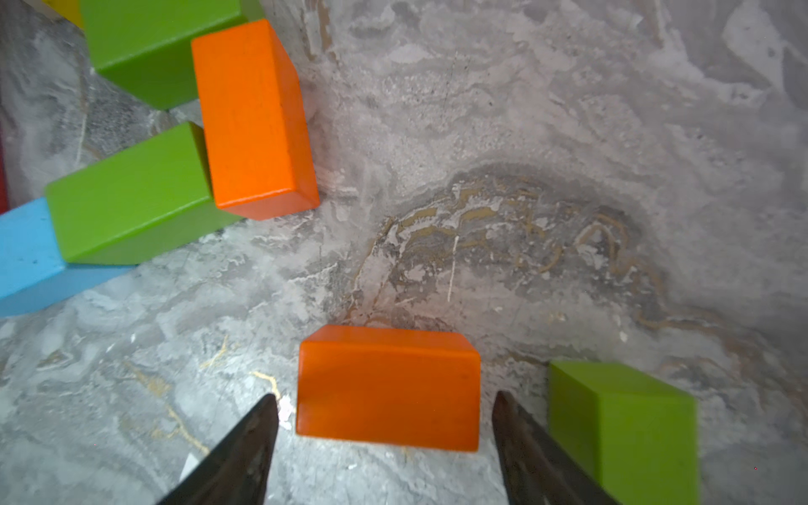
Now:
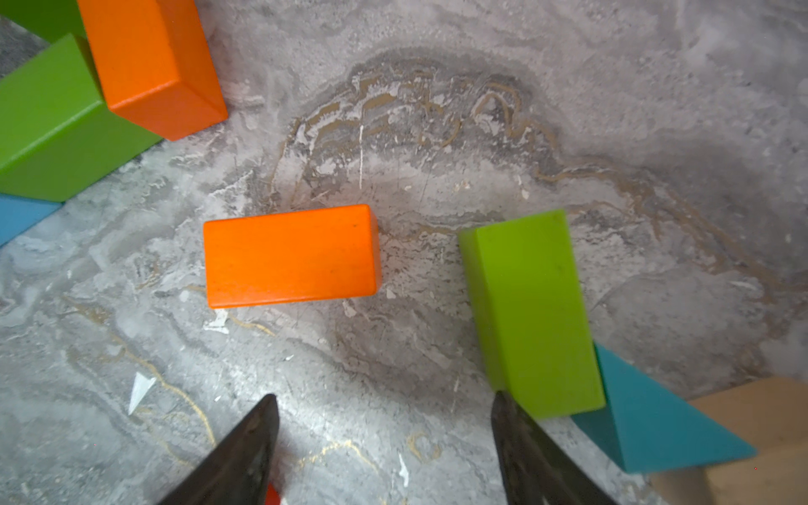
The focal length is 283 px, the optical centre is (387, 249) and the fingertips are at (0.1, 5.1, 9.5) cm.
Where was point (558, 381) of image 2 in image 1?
out of view
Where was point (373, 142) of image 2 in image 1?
[467, 256]
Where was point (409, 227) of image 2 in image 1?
[495, 351]
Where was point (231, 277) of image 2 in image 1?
[324, 407]
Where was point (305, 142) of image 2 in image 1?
[395, 243]
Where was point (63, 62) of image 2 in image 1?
[175, 149]
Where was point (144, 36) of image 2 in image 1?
[264, 138]
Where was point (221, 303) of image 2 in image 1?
[309, 433]
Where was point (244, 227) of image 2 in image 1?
[345, 355]
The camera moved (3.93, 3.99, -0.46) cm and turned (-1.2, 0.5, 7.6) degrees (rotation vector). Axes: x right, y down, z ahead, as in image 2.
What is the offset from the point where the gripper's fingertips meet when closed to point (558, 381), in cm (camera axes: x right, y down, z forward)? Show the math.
Match in image 1: out of view, so can't triangulate
Depth by eye ≈ 9.0 cm
Right of the camera ≈ 5.4 cm
Down from the camera ≈ 3.9 cm
From the fingertips = (right, down, depth) - fingertips = (5.4, 3.9, 9.0) - (0.1, 5.1, 9.5) = (5.3, -1.2, -0.5) cm
Is that point where the fingertips would close? no
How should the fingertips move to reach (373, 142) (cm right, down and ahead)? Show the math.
Match in image 1: (467, 256)
Lens distortion: small, but non-square pixels can throw off triangulation
Depth by eye ≈ 12.6 cm
Right of the camera ≈ -0.6 cm
Down from the camera ≈ -4.4 cm
From the fingertips = (right, down, depth) - fingertips = (-0.6, -4.4, 12.6) - (0.1, 5.1, 9.5) = (-0.7, -9.5, 3.1) cm
Is that point where the fingertips would close? no
